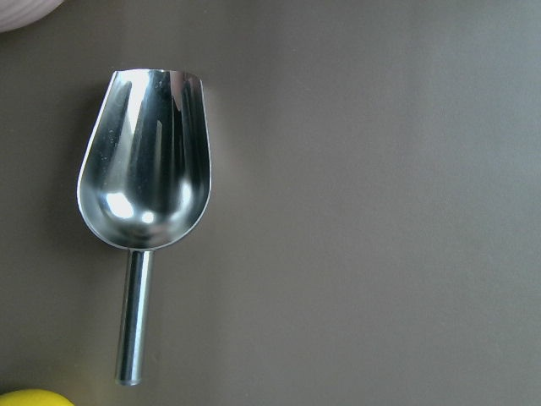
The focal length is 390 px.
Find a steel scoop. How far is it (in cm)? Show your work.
Position in the image: (144, 185)
Endpoints: (79, 206), (182, 237)
Span in pixels = √((182 - 79)² + (237 - 206)²) = 108 px
Real span ≈ 7.7 cm
Distance from the camera = focal length · real span / span in pixels = 390 · 7.7 / 108 = 27.8 cm
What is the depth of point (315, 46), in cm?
32.3
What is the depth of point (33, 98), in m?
0.323
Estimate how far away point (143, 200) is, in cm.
30.5
